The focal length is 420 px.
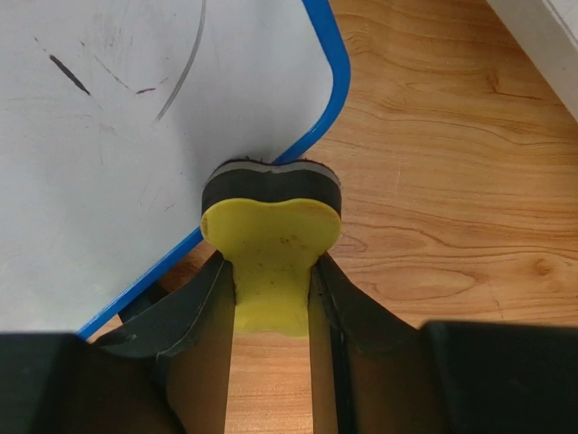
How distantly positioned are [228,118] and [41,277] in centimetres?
9.0

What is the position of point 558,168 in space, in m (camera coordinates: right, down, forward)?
(0.108, -0.020, 0.173)

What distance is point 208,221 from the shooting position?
114 mm

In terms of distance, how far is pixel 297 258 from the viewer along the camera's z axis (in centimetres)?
12.1

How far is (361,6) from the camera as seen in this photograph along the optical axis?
0.144 meters

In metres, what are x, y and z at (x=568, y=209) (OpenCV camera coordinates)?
(0.116, -0.003, 0.179)

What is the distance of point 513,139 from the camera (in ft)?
0.547

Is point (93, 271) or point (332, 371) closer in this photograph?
point (332, 371)

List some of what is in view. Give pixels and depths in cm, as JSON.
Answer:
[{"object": "yellow eraser", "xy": [272, 227], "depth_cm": 11.4}, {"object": "whiteboard", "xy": [53, 154], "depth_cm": 14.0}]

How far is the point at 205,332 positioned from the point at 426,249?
4.61 inches

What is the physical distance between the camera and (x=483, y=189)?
0.559 ft

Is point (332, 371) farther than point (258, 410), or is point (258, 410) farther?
point (258, 410)

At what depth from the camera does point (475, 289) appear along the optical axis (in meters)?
0.182

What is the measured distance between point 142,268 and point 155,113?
5.8 cm

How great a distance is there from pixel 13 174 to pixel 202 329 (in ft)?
0.341

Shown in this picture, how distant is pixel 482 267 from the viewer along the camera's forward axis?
0.180 meters

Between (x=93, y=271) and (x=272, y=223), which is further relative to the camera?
(x=93, y=271)

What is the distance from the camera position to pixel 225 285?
4.51 inches
